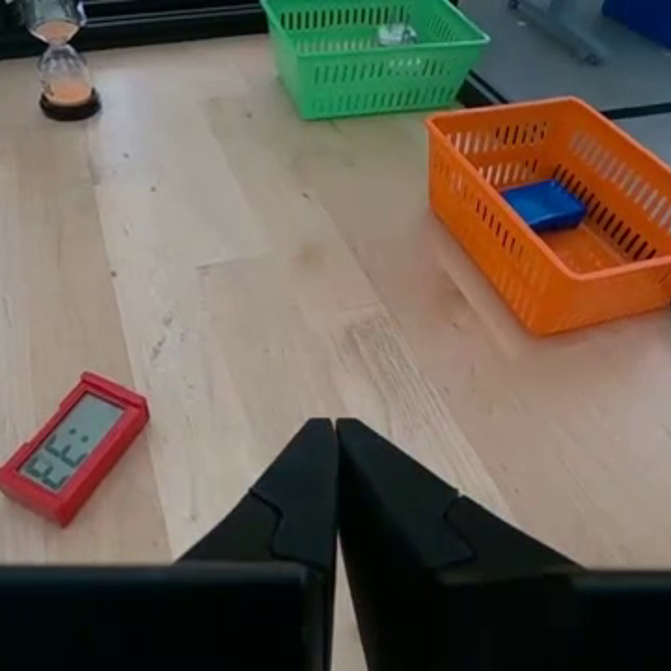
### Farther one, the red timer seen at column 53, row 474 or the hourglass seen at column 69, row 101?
The hourglass

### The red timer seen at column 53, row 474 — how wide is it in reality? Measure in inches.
About 1.4 in

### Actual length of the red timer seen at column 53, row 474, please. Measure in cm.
About 6.2 cm

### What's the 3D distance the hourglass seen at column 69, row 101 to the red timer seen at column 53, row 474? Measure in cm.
About 31.7 cm

